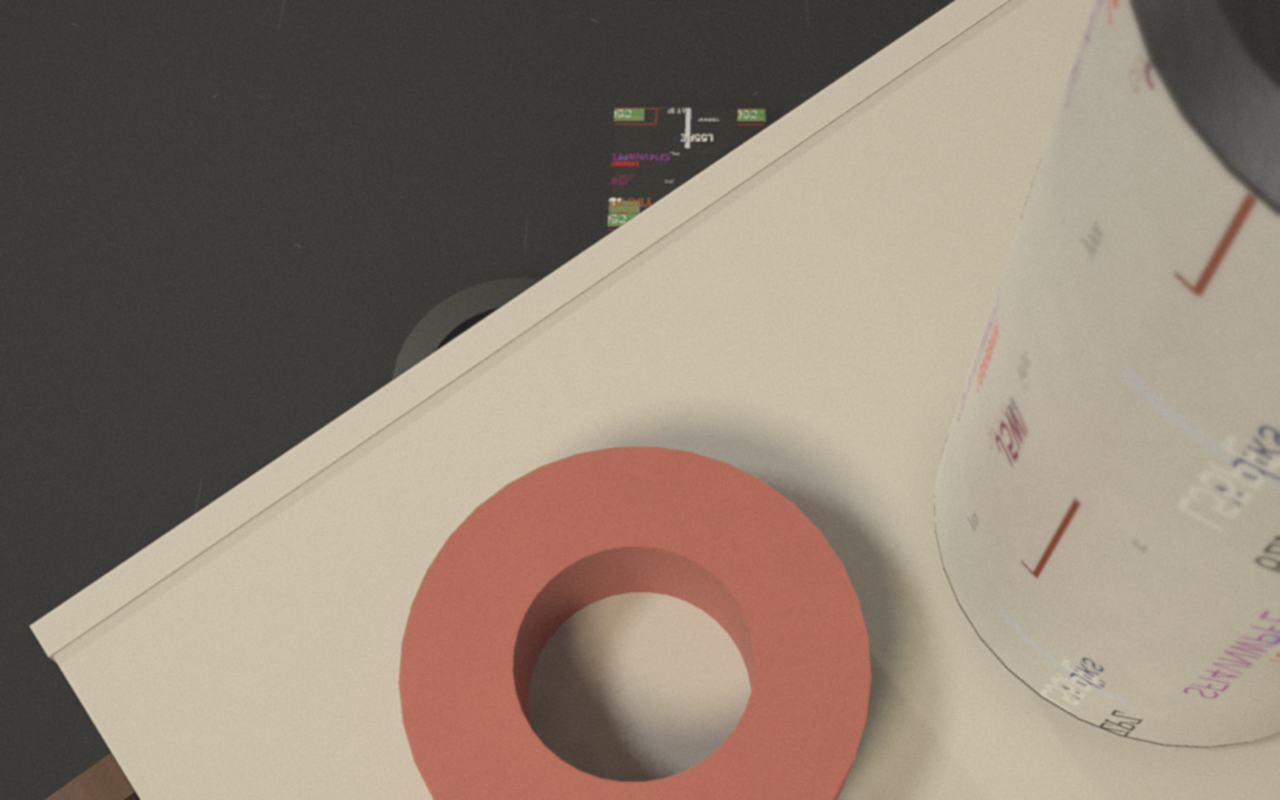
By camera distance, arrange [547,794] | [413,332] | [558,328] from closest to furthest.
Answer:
[547,794]
[558,328]
[413,332]

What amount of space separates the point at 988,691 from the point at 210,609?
0.376 ft

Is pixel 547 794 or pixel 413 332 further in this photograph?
pixel 413 332

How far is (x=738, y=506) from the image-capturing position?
0.205 meters

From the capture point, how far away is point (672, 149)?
69.1cm

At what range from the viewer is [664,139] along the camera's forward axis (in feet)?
2.275

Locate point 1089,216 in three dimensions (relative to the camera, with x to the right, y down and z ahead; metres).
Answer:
(0.040, -0.016, 0.133)

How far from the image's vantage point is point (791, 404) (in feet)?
0.764

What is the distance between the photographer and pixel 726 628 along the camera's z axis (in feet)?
0.706

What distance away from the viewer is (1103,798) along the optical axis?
20.4cm

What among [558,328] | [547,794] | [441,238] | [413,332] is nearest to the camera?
[547,794]

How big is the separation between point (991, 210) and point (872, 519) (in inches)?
2.35

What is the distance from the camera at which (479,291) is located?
0.667m

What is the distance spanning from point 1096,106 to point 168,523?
582mm

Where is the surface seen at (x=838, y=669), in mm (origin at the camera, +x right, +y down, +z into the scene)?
(26, 35, 194)

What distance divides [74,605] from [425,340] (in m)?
0.438

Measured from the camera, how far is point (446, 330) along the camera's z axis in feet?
2.161

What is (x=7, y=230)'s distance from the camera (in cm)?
72.2

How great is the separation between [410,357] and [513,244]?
8.6 centimetres

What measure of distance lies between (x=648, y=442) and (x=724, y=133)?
482 millimetres

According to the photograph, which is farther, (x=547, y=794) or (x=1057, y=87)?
(x=1057, y=87)

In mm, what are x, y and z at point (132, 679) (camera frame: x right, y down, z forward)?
(-74, 41, 217)

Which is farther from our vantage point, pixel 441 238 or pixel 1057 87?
pixel 441 238
